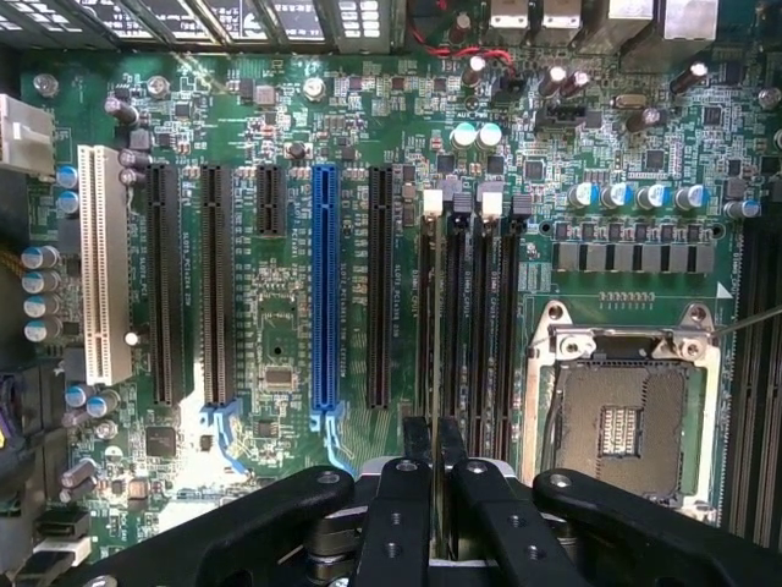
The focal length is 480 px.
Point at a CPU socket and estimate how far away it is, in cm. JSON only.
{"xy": [618, 428], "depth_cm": 18.7}
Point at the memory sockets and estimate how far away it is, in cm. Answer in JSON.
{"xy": [474, 317], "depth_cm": 18.1}
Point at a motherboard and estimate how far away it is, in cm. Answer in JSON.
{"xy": [183, 122], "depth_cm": 17.7}
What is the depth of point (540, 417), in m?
0.186
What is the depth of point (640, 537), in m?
0.085
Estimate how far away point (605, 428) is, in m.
0.187
